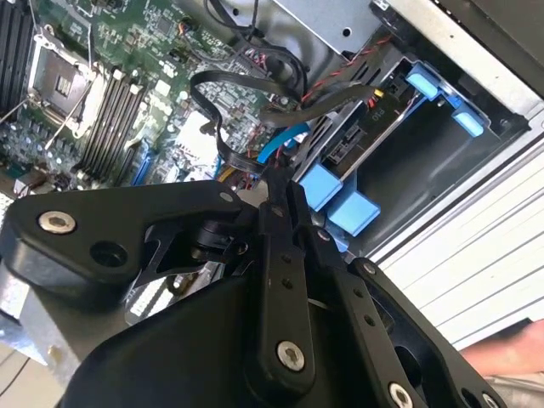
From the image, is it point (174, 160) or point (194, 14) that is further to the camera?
point (174, 160)

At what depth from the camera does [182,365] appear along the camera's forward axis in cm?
6.1

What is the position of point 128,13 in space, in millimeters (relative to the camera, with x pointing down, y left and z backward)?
(-178, 133, -313)

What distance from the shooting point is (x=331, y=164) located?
0.677ft

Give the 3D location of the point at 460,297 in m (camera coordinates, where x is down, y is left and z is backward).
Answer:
(0.118, -0.234, -0.412)

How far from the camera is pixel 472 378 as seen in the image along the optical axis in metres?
0.084

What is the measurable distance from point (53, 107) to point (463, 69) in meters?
0.407

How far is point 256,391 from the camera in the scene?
0.062m

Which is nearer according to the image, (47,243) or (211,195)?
(47,243)

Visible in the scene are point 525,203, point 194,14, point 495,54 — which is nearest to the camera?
point 495,54

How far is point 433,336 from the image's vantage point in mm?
93

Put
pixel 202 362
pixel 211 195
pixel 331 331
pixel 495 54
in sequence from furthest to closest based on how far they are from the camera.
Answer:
pixel 495 54 → pixel 211 195 → pixel 331 331 → pixel 202 362

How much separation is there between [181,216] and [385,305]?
0.068 meters

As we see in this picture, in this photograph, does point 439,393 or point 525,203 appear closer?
point 439,393

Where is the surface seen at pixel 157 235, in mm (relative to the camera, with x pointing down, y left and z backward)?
(9, 31, -93)

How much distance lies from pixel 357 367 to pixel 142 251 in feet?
0.176

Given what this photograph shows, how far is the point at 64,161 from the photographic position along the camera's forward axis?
0.413m

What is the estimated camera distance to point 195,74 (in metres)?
0.318

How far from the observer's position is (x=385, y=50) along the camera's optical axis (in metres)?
0.201

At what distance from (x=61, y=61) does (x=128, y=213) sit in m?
0.355

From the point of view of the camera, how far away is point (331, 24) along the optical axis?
21.4cm

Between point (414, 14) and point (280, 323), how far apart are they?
142mm

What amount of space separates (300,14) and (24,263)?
0.695 ft
